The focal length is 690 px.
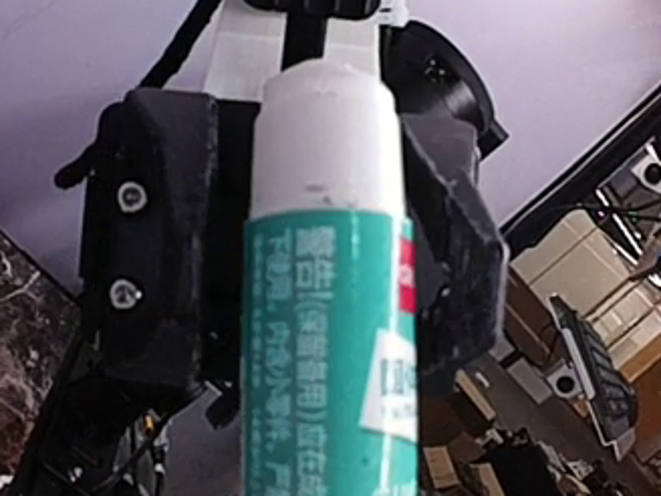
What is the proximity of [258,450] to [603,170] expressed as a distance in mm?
767

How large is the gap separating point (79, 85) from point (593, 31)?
1.864 feet

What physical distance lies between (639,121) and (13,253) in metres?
0.71

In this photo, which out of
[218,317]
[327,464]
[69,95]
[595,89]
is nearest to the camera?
[327,464]

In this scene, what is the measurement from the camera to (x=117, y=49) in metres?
0.68

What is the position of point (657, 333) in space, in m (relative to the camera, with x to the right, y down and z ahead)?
(2.727, 0.774, 5.347)

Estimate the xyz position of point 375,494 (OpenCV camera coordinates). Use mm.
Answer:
(6, 30, 81)

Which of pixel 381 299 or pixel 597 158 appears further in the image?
pixel 597 158

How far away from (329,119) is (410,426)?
41 millimetres

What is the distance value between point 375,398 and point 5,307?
2.012 feet

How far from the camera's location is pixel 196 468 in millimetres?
692

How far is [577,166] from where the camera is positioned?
30.41 inches

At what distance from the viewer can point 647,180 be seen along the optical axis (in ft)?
2.52

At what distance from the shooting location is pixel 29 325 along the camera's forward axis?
2.042ft

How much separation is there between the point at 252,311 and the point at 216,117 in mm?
81

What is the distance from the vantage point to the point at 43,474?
20.00 inches

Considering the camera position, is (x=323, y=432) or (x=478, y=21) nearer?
(x=323, y=432)

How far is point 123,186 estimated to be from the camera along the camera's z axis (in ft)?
0.50

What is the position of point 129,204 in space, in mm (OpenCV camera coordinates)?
(-45, -9, 153)

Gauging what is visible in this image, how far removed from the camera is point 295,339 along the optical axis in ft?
0.28

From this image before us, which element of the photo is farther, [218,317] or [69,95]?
[69,95]

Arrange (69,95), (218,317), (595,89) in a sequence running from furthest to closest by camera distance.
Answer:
1. (595,89)
2. (69,95)
3. (218,317)

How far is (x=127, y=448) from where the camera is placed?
24.08 inches
